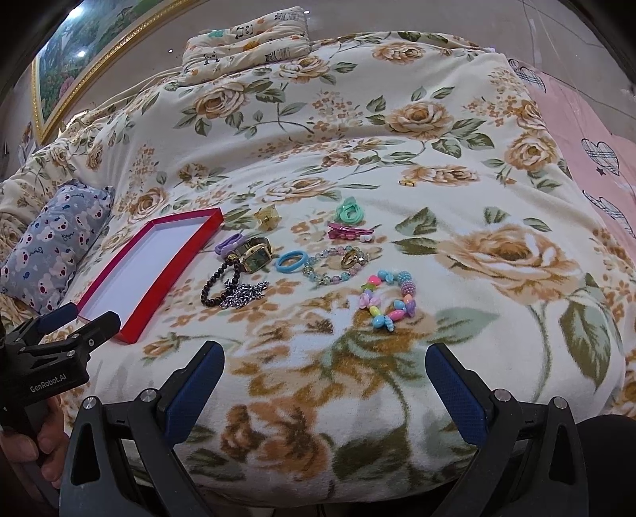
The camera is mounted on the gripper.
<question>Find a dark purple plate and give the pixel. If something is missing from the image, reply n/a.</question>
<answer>n/a</answer>
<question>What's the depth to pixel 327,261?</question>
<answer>10.3 inches.</answer>
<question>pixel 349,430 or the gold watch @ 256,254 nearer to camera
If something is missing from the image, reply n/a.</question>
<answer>Pixel 349,430.</answer>
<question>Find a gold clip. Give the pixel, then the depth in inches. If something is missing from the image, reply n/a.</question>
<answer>267,218, 13.7 inches</answer>
